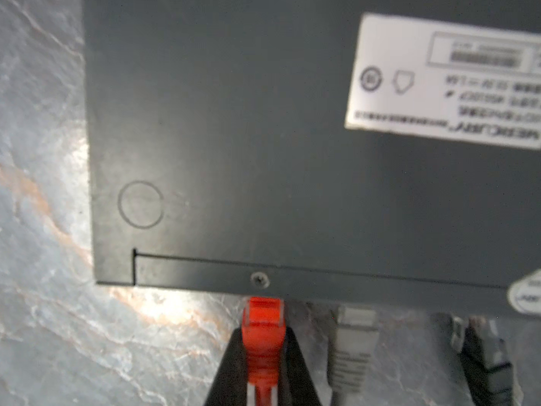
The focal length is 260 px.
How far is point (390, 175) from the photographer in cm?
6.4

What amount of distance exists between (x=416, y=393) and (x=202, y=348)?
8.6 centimetres

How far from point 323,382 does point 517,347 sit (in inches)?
2.95

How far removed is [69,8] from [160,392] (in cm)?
12.9

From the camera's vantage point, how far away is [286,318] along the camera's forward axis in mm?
97

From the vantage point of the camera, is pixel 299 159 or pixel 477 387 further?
pixel 477 387

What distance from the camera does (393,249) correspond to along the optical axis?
0.223 feet

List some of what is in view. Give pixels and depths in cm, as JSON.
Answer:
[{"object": "grey plug", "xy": [353, 348], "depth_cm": 8.2}, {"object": "dark plug", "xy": [483, 368], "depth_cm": 9.0}, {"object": "orange plug", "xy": [263, 320], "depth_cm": 8.1}, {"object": "network switch", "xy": [285, 134], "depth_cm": 6.0}]

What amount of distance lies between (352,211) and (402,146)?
0.72 inches

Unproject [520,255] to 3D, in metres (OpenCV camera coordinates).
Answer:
(0.064, 0.013, 0.070)

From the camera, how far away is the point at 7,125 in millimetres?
78

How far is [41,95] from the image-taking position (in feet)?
0.251

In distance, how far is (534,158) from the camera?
0.209 feet

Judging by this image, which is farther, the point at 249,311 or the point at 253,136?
the point at 249,311

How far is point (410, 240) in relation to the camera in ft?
0.222

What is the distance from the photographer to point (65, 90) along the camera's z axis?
77mm

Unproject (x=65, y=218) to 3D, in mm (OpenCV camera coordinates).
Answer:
(-71, 5, 85)
